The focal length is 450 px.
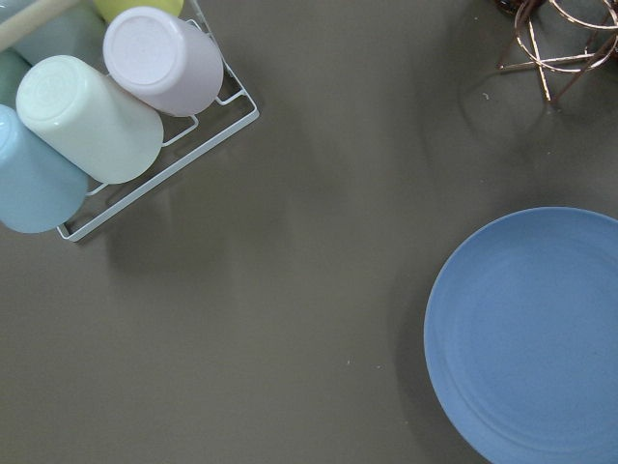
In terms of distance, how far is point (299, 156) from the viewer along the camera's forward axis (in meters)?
0.435

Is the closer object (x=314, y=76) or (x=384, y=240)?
(x=384, y=240)

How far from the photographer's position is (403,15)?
1.488ft

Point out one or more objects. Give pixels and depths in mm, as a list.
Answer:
- blue plate (531, 338): 383 mm
- cup rack (167, 174): 439 mm

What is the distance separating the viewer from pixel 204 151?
0.443m

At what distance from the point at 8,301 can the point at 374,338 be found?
353 millimetres

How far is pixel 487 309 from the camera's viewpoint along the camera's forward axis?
390 millimetres

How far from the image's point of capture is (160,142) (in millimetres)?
358

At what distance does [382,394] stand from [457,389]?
2.46 inches

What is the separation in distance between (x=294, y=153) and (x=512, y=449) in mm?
320

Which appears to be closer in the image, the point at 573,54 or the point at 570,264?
the point at 570,264

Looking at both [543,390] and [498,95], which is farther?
[498,95]

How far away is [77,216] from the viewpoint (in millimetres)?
444

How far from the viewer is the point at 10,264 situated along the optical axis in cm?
44.2

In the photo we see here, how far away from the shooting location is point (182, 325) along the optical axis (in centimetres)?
41.5

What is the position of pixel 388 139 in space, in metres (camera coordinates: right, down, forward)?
(0.076, -0.091, 0.430)

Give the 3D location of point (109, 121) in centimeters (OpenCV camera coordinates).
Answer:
(-13.7, -7.8, 30.8)

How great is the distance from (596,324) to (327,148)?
0.282 meters
